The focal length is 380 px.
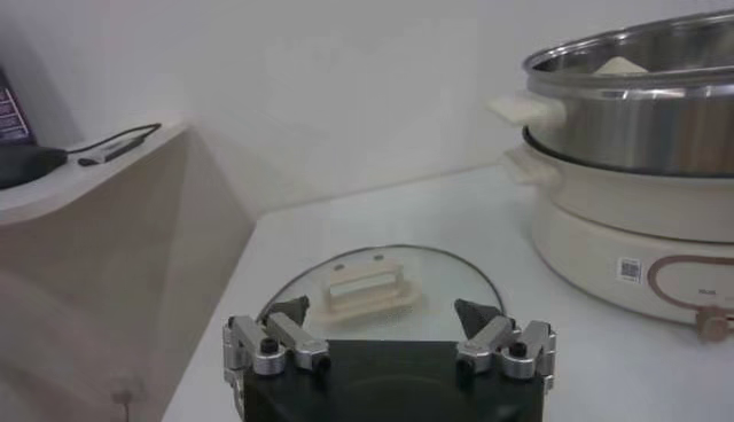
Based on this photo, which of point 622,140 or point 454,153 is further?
point 454,153

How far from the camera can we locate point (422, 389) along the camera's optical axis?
13.3cm

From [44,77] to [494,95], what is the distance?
30.02 inches

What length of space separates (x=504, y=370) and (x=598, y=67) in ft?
1.415

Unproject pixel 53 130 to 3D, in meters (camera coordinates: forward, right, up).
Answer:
(0.664, -0.562, 0.147)

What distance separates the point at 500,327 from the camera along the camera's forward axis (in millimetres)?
169

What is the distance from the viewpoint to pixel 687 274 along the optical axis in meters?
0.301

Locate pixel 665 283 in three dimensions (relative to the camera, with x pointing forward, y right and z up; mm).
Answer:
(314, 250, -60)

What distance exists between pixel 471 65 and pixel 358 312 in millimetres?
460

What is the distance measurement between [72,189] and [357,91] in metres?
0.425

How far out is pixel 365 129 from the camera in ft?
2.210

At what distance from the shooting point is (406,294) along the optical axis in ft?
1.285

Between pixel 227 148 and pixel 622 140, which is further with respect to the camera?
pixel 227 148

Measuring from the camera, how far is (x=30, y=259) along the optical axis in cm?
78.0

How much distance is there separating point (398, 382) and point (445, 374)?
0.063 feet

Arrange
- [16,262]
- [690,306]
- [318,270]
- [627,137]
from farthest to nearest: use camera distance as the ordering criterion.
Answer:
[16,262] → [318,270] → [690,306] → [627,137]

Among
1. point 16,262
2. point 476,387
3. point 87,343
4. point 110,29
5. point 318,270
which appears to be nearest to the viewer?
point 476,387

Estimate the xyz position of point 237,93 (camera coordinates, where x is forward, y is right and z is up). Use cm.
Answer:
(64.2, -22.4, 20.4)

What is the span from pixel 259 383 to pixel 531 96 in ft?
1.096

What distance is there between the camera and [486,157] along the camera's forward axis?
2.296ft

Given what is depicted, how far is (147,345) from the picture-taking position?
0.898m

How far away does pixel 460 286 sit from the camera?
0.435 metres
